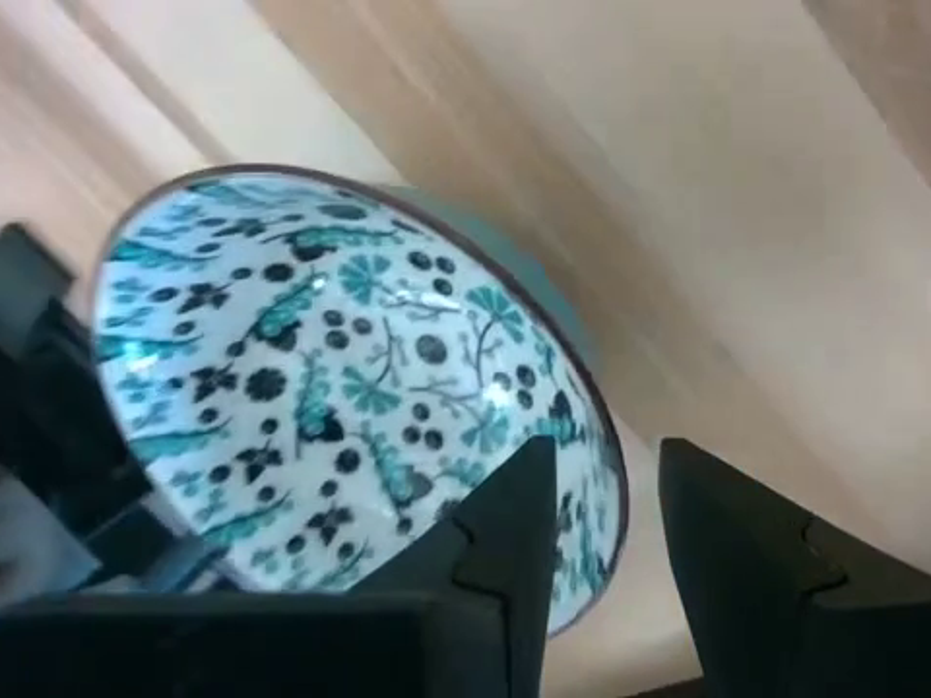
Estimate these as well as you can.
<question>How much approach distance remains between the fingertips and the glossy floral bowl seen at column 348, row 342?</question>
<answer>0.068 metres</answer>
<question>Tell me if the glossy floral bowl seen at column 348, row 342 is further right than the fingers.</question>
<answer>no</answer>
